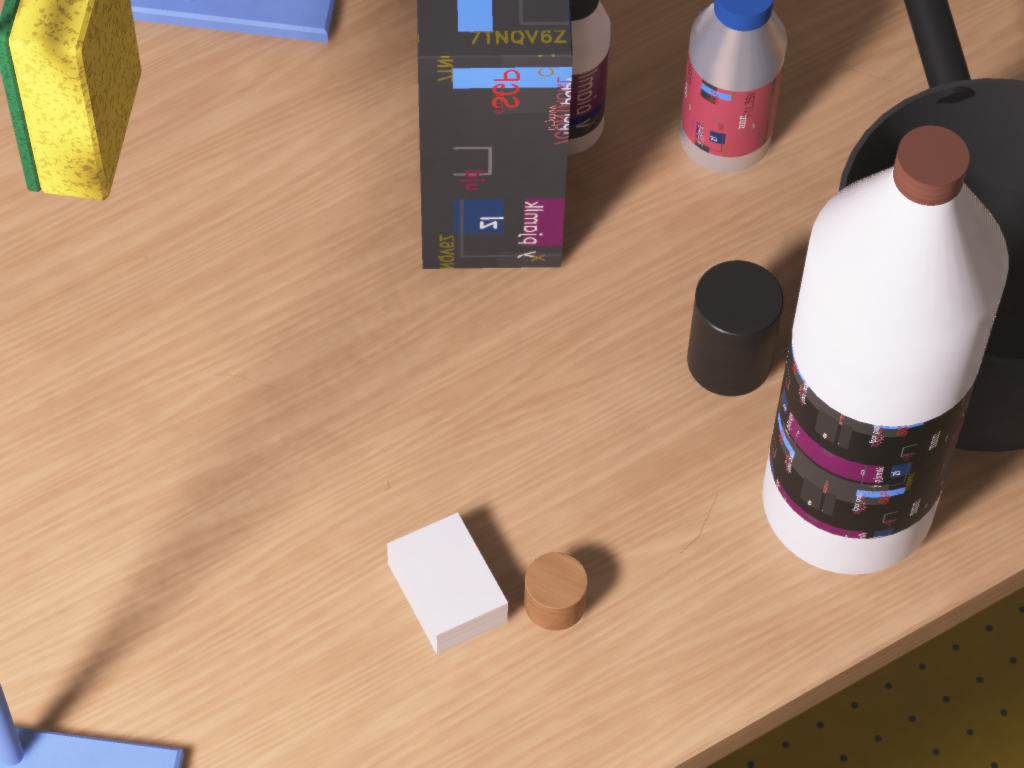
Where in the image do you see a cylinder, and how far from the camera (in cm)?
[555,591], 144.4 cm

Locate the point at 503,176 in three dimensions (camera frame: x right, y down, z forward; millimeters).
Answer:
(-4, -105, 1488)

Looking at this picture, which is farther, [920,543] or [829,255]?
[920,543]

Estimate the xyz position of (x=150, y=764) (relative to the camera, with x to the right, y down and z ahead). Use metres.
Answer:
(-0.173, 0.182, 1.411)

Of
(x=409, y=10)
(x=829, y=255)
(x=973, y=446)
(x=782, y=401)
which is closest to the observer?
(x=829, y=255)

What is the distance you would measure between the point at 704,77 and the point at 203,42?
29.2 centimetres

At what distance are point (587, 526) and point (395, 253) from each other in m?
0.190

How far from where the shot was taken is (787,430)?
1.408 meters

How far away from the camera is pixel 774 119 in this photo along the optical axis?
5.197 ft

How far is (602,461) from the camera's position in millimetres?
1509

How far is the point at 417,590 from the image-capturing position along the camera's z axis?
144.6cm

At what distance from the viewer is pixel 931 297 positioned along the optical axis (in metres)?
1.266

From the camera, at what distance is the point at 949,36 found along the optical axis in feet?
4.995

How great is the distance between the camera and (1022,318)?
155.0cm

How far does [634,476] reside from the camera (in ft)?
4.938

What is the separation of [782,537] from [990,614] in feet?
2.887

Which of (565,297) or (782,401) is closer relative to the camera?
(782,401)

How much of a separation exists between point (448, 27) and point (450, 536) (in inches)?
9.92
